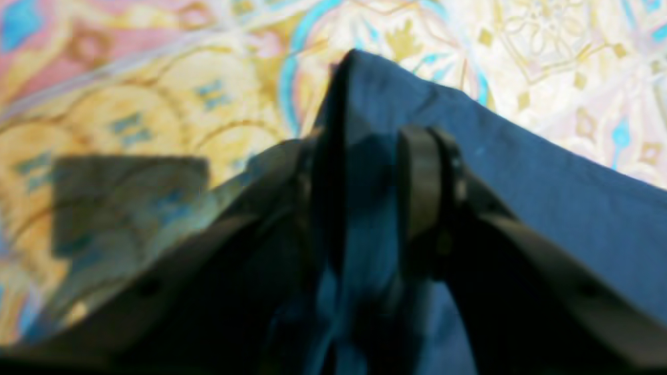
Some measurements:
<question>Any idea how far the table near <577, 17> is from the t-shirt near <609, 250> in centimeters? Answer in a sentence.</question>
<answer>The table near <577, 17> and the t-shirt near <609, 250> are 11.5 cm apart.</answer>
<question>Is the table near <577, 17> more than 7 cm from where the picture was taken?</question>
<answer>Yes</answer>
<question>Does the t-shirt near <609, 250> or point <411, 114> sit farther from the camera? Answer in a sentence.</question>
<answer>Between the t-shirt near <609, 250> and point <411, 114>, the object deeper in the scene is the t-shirt near <609, 250>.</answer>
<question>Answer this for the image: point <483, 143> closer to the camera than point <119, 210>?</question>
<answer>No</answer>
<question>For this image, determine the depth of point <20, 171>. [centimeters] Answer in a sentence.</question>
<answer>Along the camera's viewing axis, point <20, 171> is 12.5 cm out.</answer>
